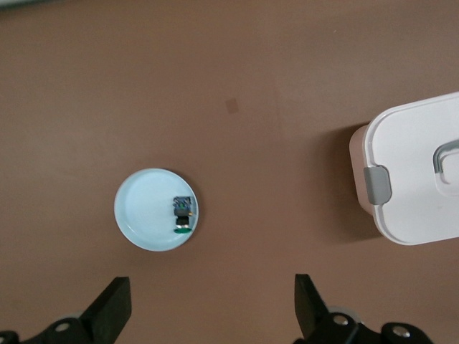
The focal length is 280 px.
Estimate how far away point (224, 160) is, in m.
0.607
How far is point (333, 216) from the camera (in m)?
0.618
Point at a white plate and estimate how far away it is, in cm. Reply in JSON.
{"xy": [144, 206], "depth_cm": 61.9}
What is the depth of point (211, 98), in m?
0.591
